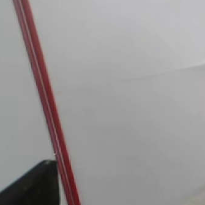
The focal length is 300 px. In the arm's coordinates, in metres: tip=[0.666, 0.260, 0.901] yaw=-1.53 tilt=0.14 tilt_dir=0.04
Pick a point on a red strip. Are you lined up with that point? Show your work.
Red strip: pixel (46, 113)
Going straight down, the gripper lands at: (136, 111)
Error right in the picture ≈ -0.071 m
Error up in the picture ≈ -0.002 m
Picture right, in the arm's axes = (cos(yaw), sin(yaw)) = (cos(-1.53), sin(-1.53)) = (0.041, -0.999)
Picture up, in the arm's axes = (-sin(yaw), cos(yaw)) = (0.999, 0.041)
Move = error right × picture right + error up × picture up = -0.071 × (0.041, -0.999) + (-0.002) × (0.999, 0.041) = (-0.005, 0.071) m
Target = tip + move = (0.666, 0.260) + (-0.005, 0.071) = (0.661, 0.331) m
Distance to move = √((-0.005)² + 0.071²) = 0.071 m
Lined up (within 0.02 m)? 0.071 ≥ 0.02, so no
